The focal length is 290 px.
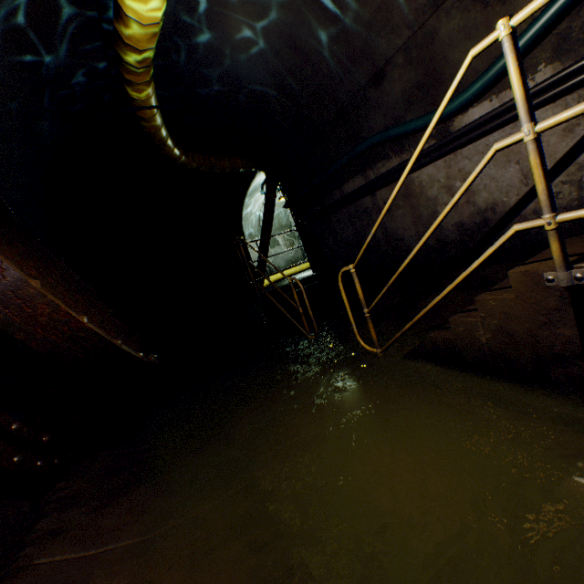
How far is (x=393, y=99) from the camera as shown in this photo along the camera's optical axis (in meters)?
3.47

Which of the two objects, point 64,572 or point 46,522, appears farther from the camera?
point 46,522

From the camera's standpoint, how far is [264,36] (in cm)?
387

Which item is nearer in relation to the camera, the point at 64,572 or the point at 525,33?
the point at 64,572

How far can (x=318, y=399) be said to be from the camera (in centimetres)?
310

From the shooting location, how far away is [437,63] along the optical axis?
2938mm

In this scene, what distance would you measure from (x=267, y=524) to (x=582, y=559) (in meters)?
1.42

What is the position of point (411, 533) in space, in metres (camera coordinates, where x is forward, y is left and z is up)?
(1.48, -0.60, -1.22)

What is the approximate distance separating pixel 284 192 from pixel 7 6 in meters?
4.47

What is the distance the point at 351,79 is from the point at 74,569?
511cm

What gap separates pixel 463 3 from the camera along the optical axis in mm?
2566

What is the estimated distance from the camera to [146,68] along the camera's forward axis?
3586mm

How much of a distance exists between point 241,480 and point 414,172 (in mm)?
3738

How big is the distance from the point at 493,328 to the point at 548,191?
3.04 ft

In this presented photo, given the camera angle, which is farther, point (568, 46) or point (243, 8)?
point (243, 8)

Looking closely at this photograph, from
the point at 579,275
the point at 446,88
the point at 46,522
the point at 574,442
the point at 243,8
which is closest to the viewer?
the point at 579,275

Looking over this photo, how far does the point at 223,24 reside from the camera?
12.5 ft

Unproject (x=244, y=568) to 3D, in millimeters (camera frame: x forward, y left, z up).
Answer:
(1449, 238, -1374)

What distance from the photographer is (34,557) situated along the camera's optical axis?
1.58 metres

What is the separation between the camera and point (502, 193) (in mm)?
2908

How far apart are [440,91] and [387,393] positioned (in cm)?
312

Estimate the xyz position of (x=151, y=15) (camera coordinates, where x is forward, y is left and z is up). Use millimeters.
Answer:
(2605, 1250, 2471)

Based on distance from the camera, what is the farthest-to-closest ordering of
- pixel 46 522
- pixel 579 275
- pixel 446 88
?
pixel 446 88
pixel 46 522
pixel 579 275
